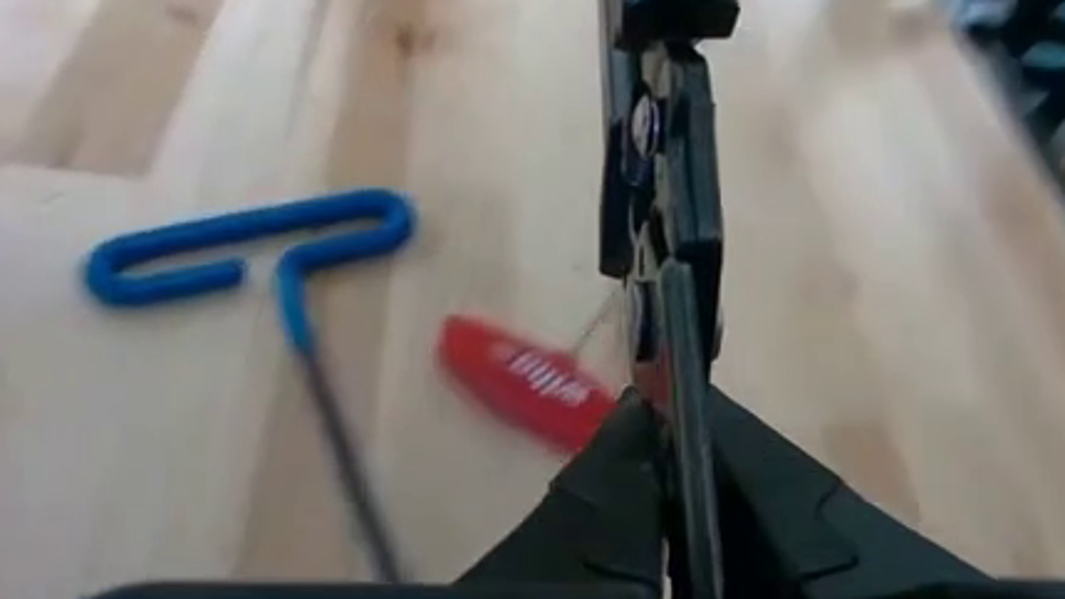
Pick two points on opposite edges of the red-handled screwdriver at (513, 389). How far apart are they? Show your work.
True size ≈ 2.5 cm
Edges: (498, 416), (539, 345)
Apparent size = √((539 − 498)² + (416 − 345)²) = 82 px
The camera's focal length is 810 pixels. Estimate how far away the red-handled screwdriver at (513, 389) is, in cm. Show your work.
Distance = focal length × true size / apparent size = 810 × 2.5 / 82 = 24.7 cm
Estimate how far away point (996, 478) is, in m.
0.280
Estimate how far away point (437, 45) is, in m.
0.360
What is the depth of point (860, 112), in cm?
40.8
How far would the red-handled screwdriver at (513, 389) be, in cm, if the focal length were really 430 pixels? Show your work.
Distance = focal length × true size / apparent size = 430 × 2.5 / 82 = 13.1 cm
